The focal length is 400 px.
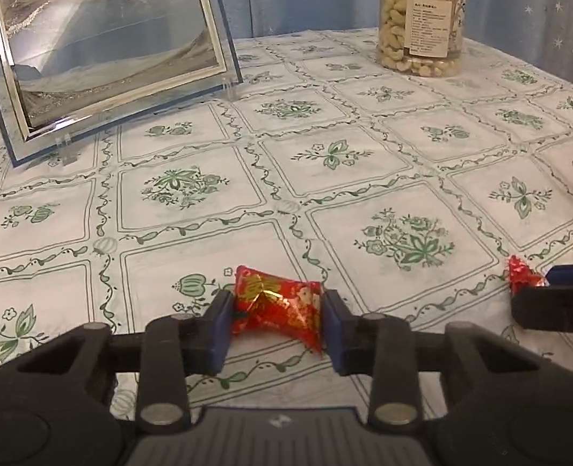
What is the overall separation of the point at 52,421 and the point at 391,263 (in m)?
0.166

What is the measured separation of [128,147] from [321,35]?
0.380 metres

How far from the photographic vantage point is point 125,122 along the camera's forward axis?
30.2 cm

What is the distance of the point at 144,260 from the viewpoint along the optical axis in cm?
19.3

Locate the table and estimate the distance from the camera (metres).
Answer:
(398, 163), 0.258 metres

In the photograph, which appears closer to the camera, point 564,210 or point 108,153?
point 564,210

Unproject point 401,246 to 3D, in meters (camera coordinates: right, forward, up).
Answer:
(0.059, 0.201, -0.007)

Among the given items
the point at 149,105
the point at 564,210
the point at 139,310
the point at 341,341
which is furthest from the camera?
the point at 149,105

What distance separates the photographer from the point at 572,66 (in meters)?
0.913

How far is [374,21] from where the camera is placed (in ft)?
1.980

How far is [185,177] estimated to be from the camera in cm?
24.7

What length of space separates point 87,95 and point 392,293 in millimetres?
262

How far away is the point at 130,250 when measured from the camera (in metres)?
0.198

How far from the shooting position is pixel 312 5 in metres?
0.588

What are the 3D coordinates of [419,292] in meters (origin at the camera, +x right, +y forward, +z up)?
(0.062, 0.179, -0.028)

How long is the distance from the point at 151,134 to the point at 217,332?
0.756 feet

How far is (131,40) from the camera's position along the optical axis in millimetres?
283

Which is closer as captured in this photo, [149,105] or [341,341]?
[341,341]
